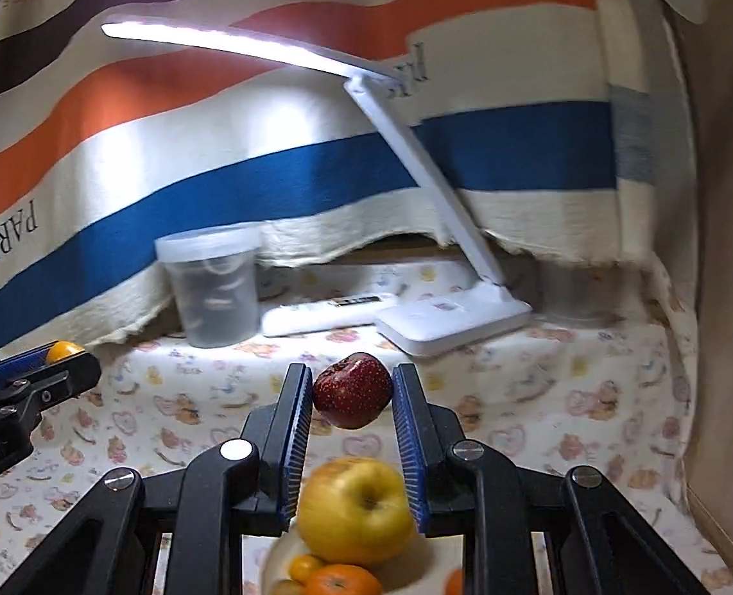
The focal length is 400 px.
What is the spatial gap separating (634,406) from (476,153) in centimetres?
27.1

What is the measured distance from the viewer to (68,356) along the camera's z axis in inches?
5.81

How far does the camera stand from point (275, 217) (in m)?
0.363

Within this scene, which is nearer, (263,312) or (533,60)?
(533,60)

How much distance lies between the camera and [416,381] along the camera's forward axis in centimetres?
11.1

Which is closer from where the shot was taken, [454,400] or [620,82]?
[620,82]

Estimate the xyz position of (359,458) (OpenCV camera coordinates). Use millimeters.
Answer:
(-4, 117, 268)

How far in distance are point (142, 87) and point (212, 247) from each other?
184 millimetres

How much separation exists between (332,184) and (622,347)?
30.9cm

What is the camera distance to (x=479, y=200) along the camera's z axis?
30.0cm

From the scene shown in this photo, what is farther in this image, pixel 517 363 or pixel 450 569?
pixel 517 363

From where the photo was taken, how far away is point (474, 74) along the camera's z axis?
25.2cm

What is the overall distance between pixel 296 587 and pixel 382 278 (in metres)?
0.310

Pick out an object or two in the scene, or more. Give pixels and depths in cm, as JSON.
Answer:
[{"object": "tangerine", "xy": [343, 594], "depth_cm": 19.0}, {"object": "red apple", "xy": [352, 390], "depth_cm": 11.5}, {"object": "yellow apple", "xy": [355, 511], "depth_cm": 23.2}]

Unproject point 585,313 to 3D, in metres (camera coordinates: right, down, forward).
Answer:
(0.200, 0.017, 0.321)

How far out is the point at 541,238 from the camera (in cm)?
27.4

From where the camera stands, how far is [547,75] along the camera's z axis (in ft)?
0.728

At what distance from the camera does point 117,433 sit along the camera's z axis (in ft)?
1.205
